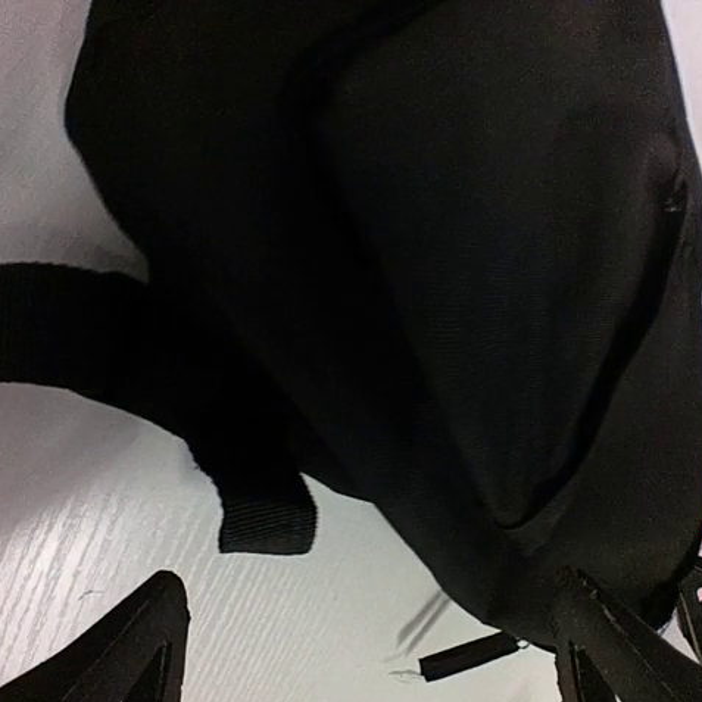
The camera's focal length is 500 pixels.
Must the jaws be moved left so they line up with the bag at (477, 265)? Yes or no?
No.
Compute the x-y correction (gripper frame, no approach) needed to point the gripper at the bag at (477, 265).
Right 0.035 metres / up 0.038 metres.
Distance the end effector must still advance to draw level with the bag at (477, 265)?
Approximately 0.106 metres.
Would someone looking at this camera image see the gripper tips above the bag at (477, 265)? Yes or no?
No.
